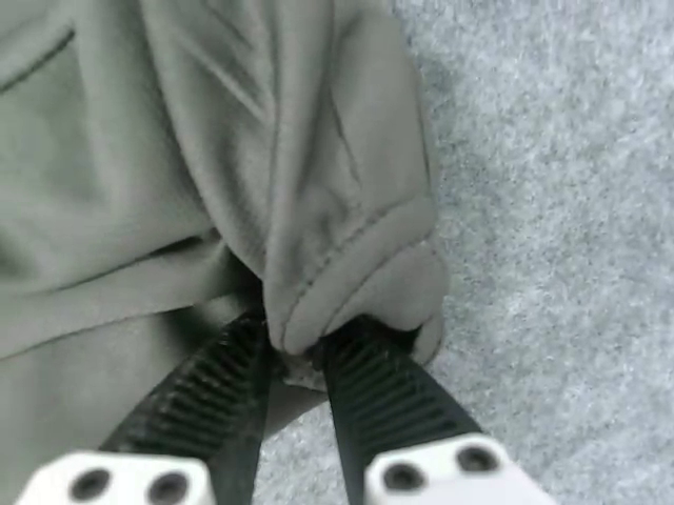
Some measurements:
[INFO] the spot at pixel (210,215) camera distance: 115 millimeters
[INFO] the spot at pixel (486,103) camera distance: 123 millimeters
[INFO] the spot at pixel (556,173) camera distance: 129 millimeters
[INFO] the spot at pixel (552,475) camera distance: 152 millimeters
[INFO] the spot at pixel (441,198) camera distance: 128 millimeters
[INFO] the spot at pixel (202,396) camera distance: 93 millimeters
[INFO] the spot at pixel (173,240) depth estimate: 117 millimeters
